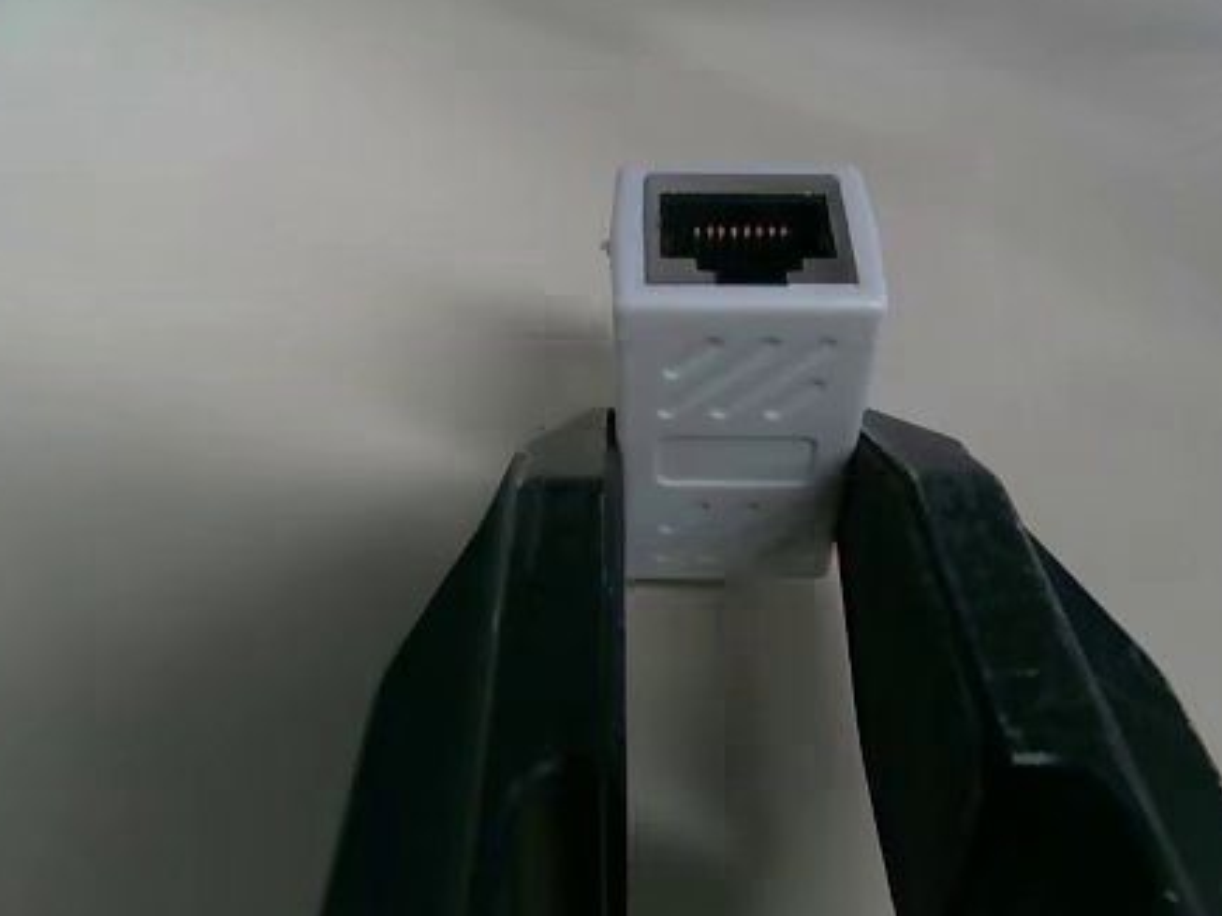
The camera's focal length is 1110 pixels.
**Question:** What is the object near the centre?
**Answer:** A white Ethernet coupler

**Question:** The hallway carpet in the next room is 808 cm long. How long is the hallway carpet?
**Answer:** The hallway carpet is 808 cm long.

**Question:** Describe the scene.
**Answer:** Two dark gripper jaws reach in from the bottom of the picture, on either side of a small white network coupler. Its socket faces up, showing a row of metal contacts. Behind it is a plain, pale greyish surface with soft shadows.

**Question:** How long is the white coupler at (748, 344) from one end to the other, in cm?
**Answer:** Measured along its longest side, the white coupler at (748, 344) is about 3.6 cm.

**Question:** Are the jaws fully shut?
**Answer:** No, the jaws are apart, with an object between them.

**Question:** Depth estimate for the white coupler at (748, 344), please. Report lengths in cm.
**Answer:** The range from the camera to the white coupler at (748, 344) is 8.2 cm.

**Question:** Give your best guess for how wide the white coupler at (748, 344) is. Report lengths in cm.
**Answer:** The span of the white coupler at (748, 344) from edge to edge is 1.9 cm.

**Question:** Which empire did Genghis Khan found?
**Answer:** The Mongol Empire

